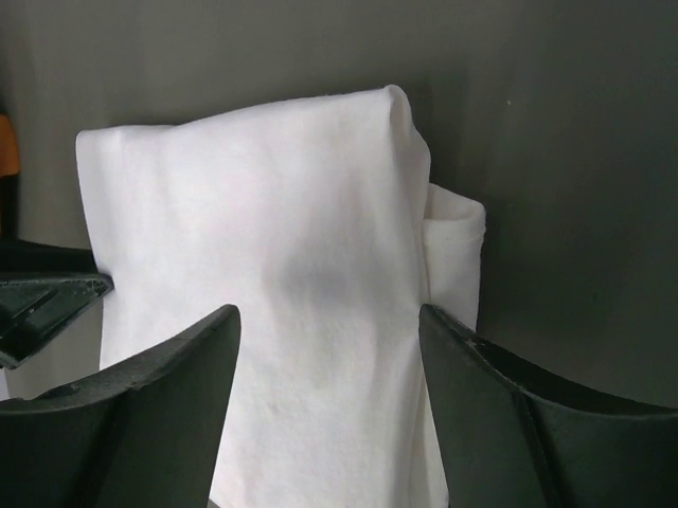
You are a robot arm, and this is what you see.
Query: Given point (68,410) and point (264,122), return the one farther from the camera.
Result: point (264,122)
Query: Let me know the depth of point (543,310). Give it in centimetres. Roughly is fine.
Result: 13cm
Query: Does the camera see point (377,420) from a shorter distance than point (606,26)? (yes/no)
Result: no
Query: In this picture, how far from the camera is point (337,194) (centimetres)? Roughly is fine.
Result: 15cm
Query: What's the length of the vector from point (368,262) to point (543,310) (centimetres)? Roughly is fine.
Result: 6cm
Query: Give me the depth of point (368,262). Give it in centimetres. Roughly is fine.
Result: 15cm
